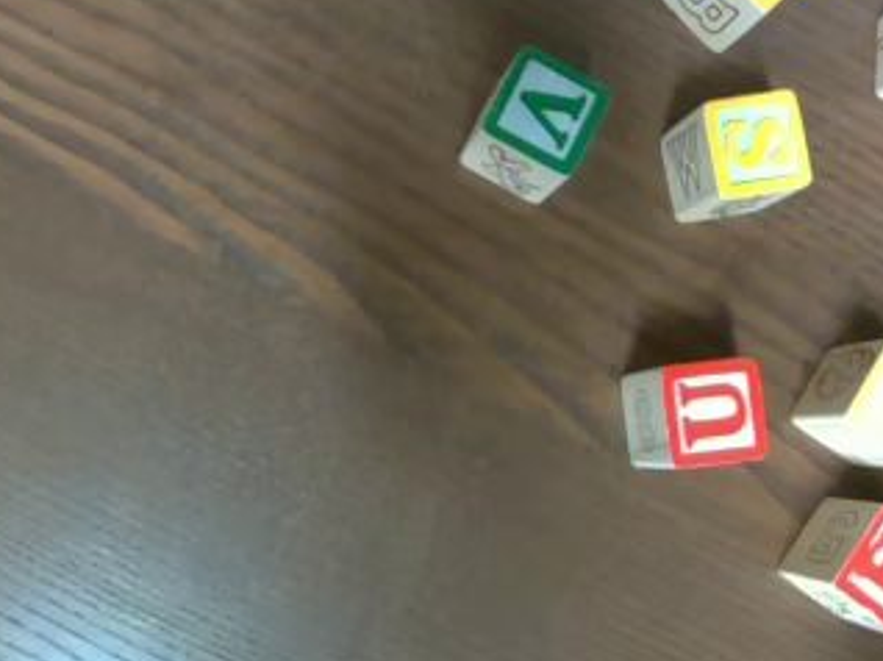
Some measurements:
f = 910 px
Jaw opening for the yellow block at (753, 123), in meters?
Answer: 0.028 meters.
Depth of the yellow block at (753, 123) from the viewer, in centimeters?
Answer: 26.7 centimeters.
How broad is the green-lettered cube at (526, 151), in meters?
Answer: 0.031 meters.
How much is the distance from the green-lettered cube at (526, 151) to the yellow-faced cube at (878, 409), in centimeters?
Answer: 13.1 centimeters.
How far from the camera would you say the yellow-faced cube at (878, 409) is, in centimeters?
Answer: 26.7 centimeters.
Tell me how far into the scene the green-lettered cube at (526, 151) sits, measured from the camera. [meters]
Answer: 0.262 meters.
